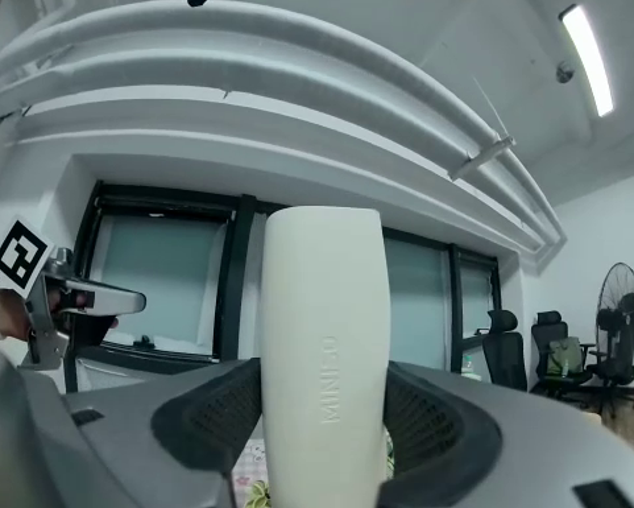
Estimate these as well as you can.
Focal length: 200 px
- Okay, the surface at 458,99 versus the surface at 357,197: which one's closer to the camera?
- The surface at 458,99
- What's the distance from my viewpoint to the surface at 144,272 in cm?
- 84.3 centimetres
- I wonder if the surface at 345,110 is further away from the camera than the surface at 230,213.
- No
- camera to the surface at 460,275 longer than camera to the surface at 410,133?
- Yes
- how far the surface at 230,213 from the surface at 345,110
(Unit: cm)
- 72.8 centimetres
